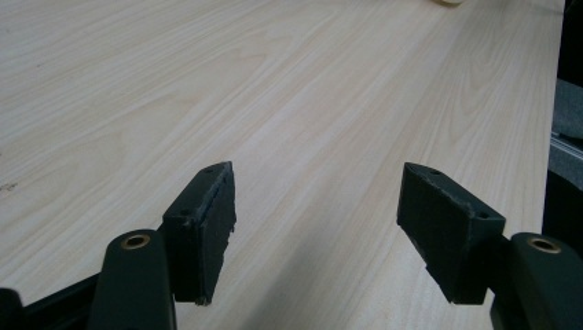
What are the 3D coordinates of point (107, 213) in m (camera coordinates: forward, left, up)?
(0.159, 0.098, -0.026)

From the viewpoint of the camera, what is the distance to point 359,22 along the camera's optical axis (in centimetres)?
31.3

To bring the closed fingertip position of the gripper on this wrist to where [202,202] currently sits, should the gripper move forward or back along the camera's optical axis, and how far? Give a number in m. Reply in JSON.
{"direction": "back", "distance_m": 0.039}

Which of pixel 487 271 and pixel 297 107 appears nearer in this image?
pixel 487 271

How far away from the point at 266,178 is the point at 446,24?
299 mm

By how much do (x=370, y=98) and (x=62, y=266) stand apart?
0.742ft

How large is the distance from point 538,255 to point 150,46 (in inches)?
10.74

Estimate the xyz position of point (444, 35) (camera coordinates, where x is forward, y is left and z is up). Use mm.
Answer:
(323, -167, 142)

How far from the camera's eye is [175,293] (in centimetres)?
7.1

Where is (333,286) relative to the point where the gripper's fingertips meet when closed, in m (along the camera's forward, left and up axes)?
(0.039, -0.012, -0.055)

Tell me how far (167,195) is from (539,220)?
0.23 m

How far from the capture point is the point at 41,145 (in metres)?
0.18

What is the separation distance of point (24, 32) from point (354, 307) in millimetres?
308

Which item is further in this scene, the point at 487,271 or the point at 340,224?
the point at 340,224

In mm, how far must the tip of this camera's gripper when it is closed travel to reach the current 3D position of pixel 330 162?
88

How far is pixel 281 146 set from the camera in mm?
201

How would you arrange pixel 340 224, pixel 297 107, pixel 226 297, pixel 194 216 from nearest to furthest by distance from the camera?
pixel 194 216
pixel 226 297
pixel 340 224
pixel 297 107

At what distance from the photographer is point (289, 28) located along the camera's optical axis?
0.29 meters

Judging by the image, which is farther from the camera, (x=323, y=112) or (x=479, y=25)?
(x=479, y=25)

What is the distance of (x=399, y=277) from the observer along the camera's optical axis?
6.31 inches

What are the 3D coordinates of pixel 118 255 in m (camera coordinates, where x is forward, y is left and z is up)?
(0.062, 0.036, -0.019)

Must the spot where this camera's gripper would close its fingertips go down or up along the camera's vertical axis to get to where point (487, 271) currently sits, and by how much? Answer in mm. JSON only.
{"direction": "down", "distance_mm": 19}

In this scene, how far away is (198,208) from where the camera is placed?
7.1cm

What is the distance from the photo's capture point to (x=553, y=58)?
0.33 m

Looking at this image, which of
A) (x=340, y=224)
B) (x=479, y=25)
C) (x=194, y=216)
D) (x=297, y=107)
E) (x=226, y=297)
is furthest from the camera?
(x=479, y=25)

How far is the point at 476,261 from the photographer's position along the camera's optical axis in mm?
72

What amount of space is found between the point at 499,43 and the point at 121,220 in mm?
400
